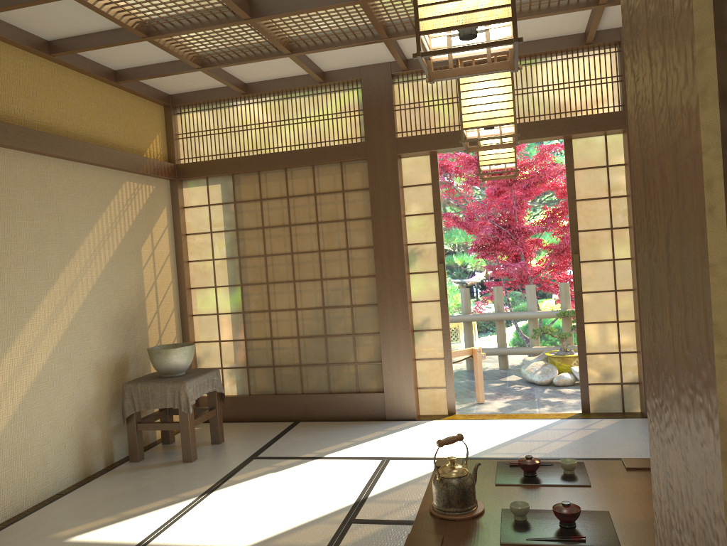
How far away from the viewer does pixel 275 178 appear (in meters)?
5.60

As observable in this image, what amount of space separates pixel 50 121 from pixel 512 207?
540cm

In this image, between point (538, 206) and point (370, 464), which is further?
point (538, 206)

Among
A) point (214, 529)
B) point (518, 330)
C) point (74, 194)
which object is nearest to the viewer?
point (214, 529)

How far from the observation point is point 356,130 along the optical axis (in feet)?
17.7

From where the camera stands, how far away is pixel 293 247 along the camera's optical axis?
5582 millimetres

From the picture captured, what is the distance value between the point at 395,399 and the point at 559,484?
8.82ft

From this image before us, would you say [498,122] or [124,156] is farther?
[124,156]

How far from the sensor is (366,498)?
3.62 m

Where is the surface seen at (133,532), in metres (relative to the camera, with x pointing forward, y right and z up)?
(3.38, -1.24, -1.39)

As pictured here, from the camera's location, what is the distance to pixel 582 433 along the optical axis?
4.56 metres

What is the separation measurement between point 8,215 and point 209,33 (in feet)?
5.67

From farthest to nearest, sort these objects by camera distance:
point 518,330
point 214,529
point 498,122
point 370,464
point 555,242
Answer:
point 555,242 → point 518,330 → point 370,464 → point 214,529 → point 498,122

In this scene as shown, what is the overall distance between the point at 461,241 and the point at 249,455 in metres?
7.48

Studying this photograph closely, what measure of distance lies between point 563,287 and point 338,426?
3.71m

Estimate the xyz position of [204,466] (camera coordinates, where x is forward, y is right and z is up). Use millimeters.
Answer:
(4432, -1122, -1362)

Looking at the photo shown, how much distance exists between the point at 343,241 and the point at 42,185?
2361 mm

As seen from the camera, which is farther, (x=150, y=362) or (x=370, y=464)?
(x=150, y=362)

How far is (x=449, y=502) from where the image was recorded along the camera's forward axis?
8.05 feet

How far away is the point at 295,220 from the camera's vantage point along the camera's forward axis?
5.57 m

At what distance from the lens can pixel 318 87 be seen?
5474 millimetres

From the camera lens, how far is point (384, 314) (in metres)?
5.31

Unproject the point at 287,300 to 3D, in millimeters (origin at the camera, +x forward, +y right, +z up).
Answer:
(5614, -674, -244)
